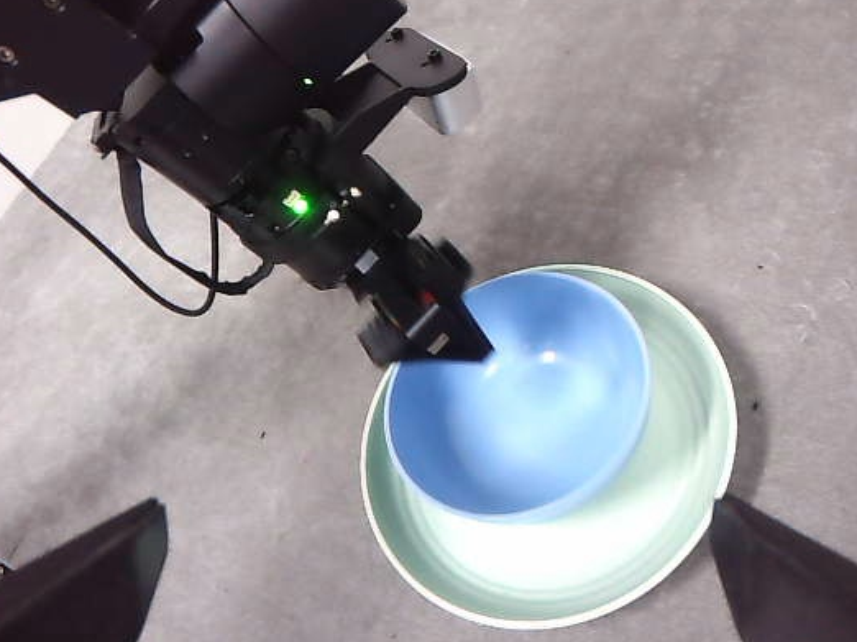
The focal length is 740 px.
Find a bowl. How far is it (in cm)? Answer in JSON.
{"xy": [532, 393], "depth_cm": 41.1}
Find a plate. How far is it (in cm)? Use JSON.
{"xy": [670, 476], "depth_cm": 36.2}
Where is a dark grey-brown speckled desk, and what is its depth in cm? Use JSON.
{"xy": [754, 133], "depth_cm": 44.4}
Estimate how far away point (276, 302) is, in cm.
54.0
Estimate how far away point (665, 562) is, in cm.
32.6
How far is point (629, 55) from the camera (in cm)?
51.9
